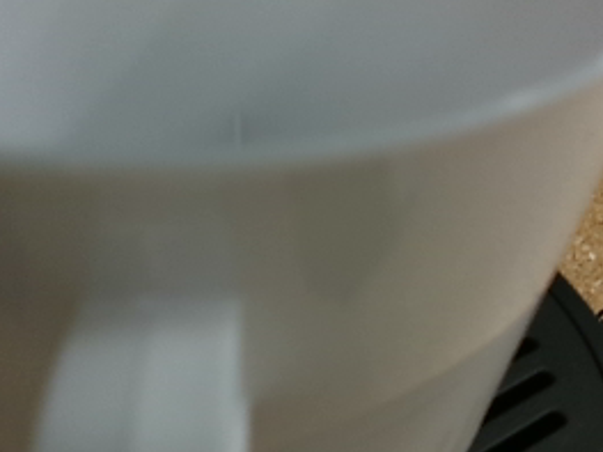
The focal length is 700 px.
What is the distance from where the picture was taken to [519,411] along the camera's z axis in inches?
4.41

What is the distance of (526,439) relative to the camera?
11.1 cm

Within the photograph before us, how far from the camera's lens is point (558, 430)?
11.1 centimetres

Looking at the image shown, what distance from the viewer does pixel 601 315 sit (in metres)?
0.16

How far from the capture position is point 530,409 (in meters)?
0.11

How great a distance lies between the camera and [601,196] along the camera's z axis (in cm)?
18.8

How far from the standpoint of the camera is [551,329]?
12.3 cm

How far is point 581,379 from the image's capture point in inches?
4.60
